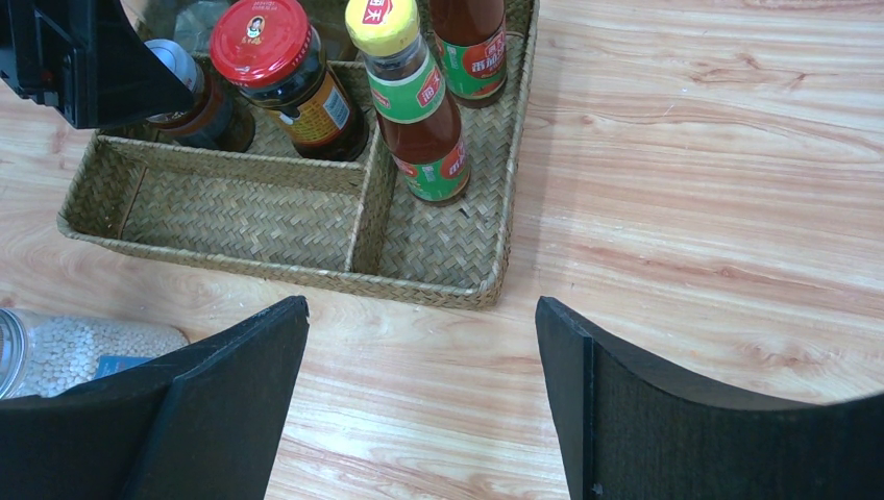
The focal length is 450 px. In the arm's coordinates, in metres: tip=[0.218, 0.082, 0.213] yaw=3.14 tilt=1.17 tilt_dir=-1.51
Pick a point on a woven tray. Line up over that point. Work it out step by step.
Woven tray: at (268, 214)
Spot straight below the gripper: (469, 350)
Gap right in the picture ~ -0.175 m
Gap up in the picture ~ 0.120 m
Picture right, in the arm's axes = (cos(yaw), sin(yaw)) = (cos(3.14), sin(3.14)) = (-1.000, 0.002)
Picture up, in the arm's axes = (-sin(yaw), cos(yaw)) = (-0.002, -1.000)
Move = gap right * picture right + gap up * picture up = -0.175 * (-1.000, 0.002) + 0.120 * (-0.002, -1.000) = (0.175, -0.120) m
Target = tip + move = (0.218, 0.082) + (0.175, -0.120) = (0.393, -0.038) m
Length of the move = sqrt(0.175**2 + (-0.120)**2) = 0.212 m
Lined up before the move (within 0.02 m)? 0.212 >= 0.02, so no
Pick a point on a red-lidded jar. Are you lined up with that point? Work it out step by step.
Red-lidded jar: at (268, 51)
Spot straight below the gripper: (469, 350)
Gap right in the picture ~ -0.106 m
Gap up in the picture ~ 0.168 m
Picture right, in the arm's axes = (cos(yaw), sin(yaw)) = (cos(3.14), sin(3.14)) = (-1.000, 0.002)
Picture up, in the arm's axes = (-sin(yaw), cos(yaw)) = (-0.002, -1.000)
Move = gap right * picture right + gap up * picture up = -0.106 * (-1.000, 0.002) + 0.168 * (-0.002, -1.000) = (0.106, -0.168) m
Target = tip + move = (0.218, 0.082) + (0.106, -0.168) = (0.324, -0.086) m
Length of the move = sqrt(0.106**2 + (-0.168)**2) = 0.199 m
Lined up (within 0.02 m)? 0.199 >= 0.02, so no
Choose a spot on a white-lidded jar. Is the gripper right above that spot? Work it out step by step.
White-lidded jar: at (63, 351)
Spot straight below the gripper: (469, 350)
Gap right in the picture ~ -0.233 m
Gap up in the picture ~ -0.006 m
Picture right, in the arm's axes = (cos(yaw), sin(yaw)) = (cos(3.14), sin(3.14)) = (-1.000, 0.002)
Picture up, in the arm's axes = (-sin(yaw), cos(yaw)) = (-0.002, -1.000)
Move = gap right * picture right + gap up * picture up = -0.233 * (-1.000, 0.002) + (-0.006) * (-0.002, -1.000) = (0.233, 0.006) m
Target = tip + move = (0.218, 0.082) + (0.233, 0.006) = (0.451, 0.088) m
Length of the move = sqrt(0.233**2 + 0.006**2) = 0.233 m
Lined up (within 0.02 m)? 0.233 >= 0.02, so no
